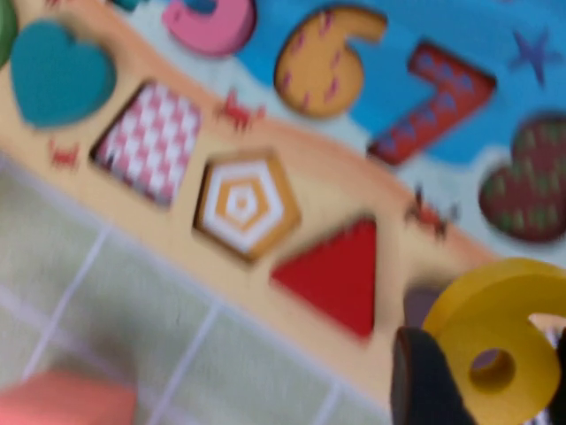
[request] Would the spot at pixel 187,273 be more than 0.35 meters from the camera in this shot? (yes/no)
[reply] no
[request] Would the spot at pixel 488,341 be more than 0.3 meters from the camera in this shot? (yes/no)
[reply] no
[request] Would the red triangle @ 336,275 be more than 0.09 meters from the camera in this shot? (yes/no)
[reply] yes
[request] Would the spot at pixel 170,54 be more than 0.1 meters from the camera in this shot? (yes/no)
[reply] yes
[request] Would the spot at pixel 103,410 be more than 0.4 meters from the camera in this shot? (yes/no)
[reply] no
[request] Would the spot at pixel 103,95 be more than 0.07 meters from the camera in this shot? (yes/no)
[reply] yes
